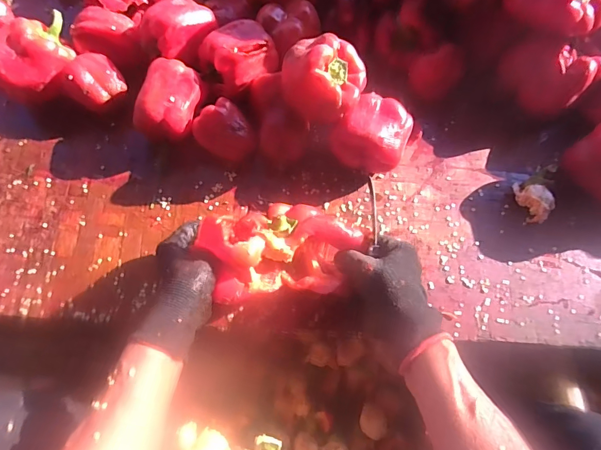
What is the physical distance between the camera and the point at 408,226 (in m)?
0.479

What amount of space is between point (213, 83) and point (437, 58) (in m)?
0.284

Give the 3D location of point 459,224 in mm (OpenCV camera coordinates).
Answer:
(190, -1, 482)

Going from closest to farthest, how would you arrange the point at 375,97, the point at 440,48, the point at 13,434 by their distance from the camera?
the point at 13,434 < the point at 375,97 < the point at 440,48

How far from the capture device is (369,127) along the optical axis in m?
0.445

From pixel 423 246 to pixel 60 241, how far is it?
1.406 feet

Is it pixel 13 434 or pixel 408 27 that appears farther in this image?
pixel 408 27

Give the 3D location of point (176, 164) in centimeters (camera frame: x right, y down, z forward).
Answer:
(-15.8, -7.7, 50.5)

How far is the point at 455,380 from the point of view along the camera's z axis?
0.316 metres

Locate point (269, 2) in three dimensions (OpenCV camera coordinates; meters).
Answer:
(-0.041, -0.288, 0.522)

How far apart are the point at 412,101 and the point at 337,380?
0.408 metres

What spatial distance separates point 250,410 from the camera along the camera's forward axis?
564 mm

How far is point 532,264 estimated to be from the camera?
0.463 meters

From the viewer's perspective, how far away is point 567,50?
1.594ft

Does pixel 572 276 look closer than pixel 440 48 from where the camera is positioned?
Yes

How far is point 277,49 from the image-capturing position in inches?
19.70

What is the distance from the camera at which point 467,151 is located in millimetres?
524

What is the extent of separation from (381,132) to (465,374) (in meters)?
0.259

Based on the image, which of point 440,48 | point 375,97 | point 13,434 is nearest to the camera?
point 13,434

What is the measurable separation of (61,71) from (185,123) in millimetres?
172

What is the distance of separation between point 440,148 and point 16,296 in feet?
1.768

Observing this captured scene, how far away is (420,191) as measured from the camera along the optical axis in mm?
498

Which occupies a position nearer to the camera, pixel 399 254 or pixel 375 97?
pixel 399 254
